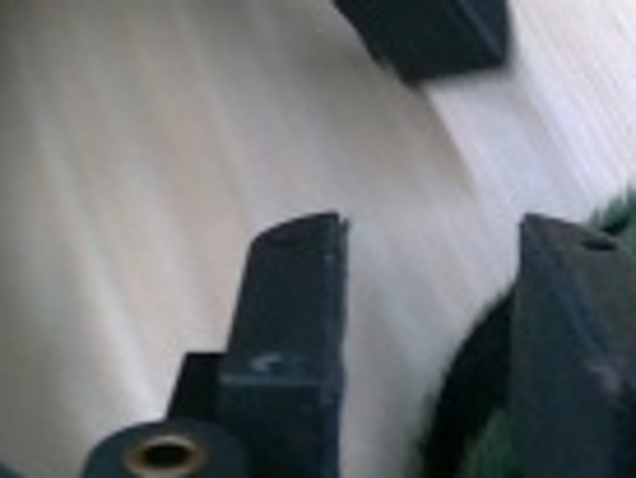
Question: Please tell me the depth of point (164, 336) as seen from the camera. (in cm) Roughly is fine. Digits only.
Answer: 14

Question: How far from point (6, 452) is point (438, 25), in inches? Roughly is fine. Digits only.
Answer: 3

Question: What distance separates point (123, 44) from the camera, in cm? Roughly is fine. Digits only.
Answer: 16

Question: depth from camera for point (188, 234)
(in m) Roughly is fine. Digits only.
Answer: 0.14

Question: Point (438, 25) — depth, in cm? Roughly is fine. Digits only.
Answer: 14

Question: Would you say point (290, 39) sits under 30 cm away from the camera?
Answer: Yes

